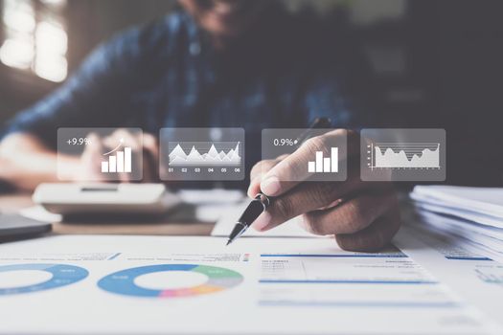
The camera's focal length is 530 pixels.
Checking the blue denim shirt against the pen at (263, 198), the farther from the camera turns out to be the blue denim shirt.
